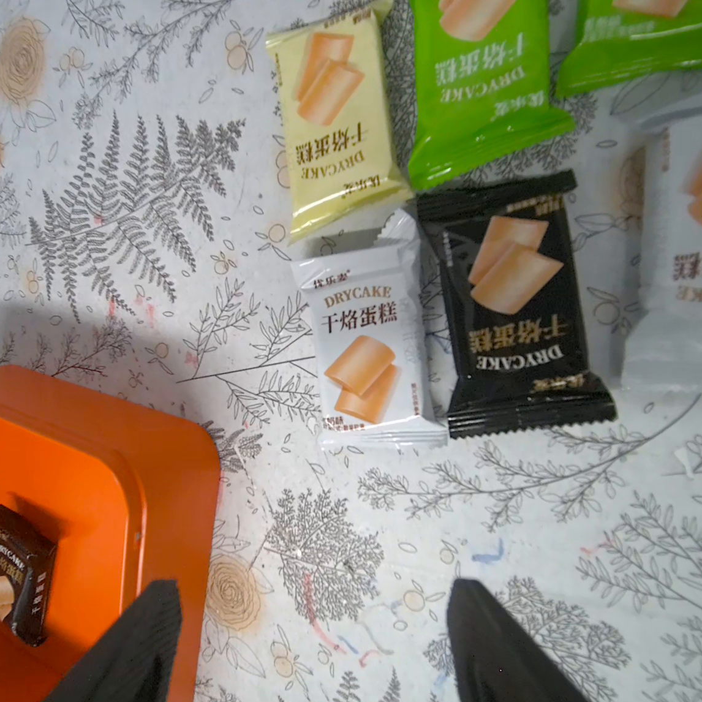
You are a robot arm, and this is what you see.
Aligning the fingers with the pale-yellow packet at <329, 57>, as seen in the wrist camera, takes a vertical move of 11.8 cm up.
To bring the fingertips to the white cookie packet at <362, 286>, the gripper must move 1.8 cm right, 4.1 cm up and 10.0 cm forward.
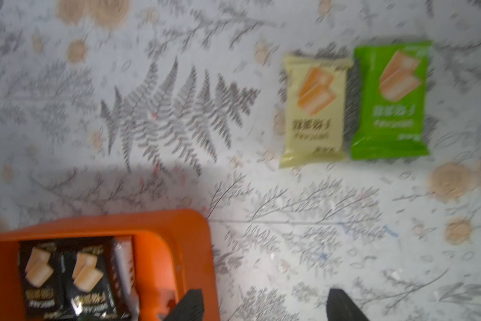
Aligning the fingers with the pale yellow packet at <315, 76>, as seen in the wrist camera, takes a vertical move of 7.9 cm up.
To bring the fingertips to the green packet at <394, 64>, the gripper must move 9.3 cm right, 8.7 cm up and 11.2 cm forward.
